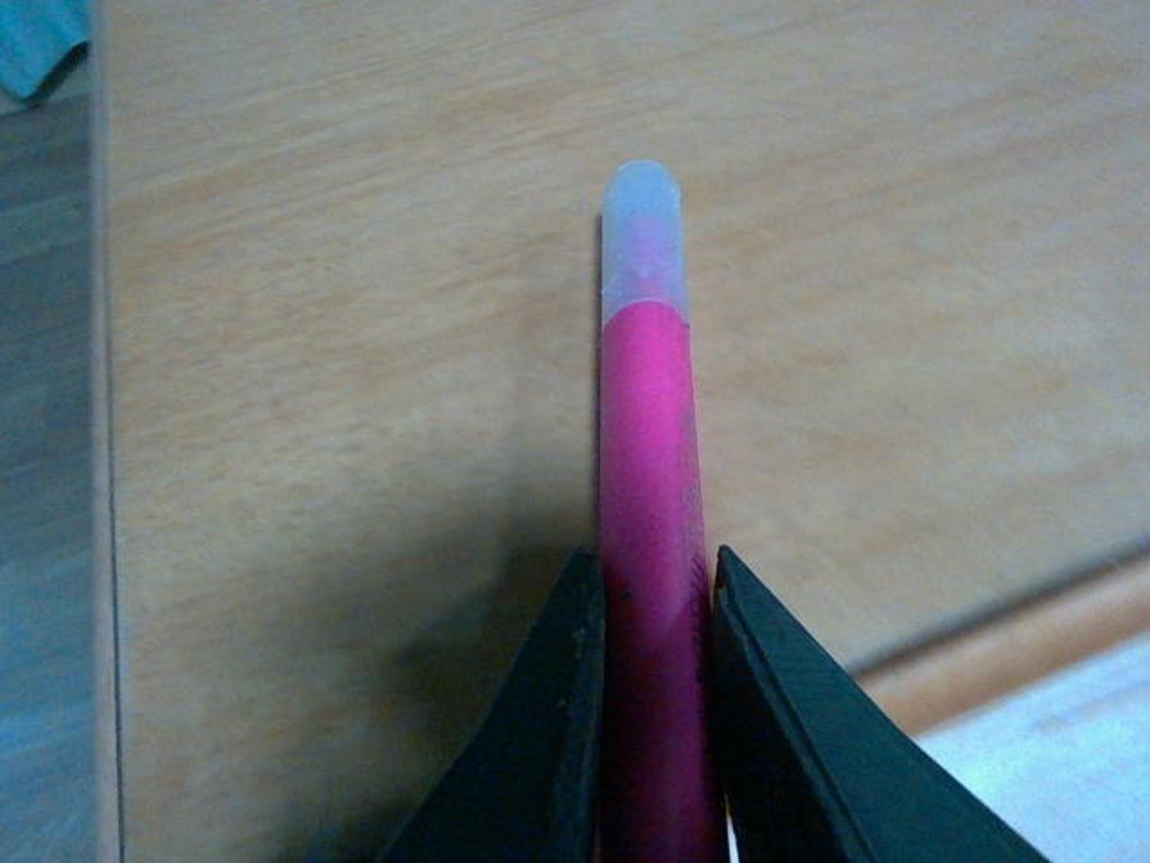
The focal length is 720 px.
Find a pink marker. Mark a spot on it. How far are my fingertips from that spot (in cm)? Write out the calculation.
Where the fingertips would meet: pixel (637, 593), depth ~ 10.2 cm
Pink marker: pixel (660, 799), depth ~ 7.7 cm
Forward = object depth - fingertip depth = 7.7 - 10.2 = -2.5 cm
Right of the fingertips ~ 0.0 cm
Down from the fingertips ~ 1.7 cm
Straight-line distance = sqrt(forward**2 + right**2 + down**2) = sqrt((-2.5)**2 + 0.0**2 + 1.7**2) = 3.0 cm
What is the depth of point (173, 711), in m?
0.112
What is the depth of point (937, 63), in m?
0.187
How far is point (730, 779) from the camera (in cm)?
8.0
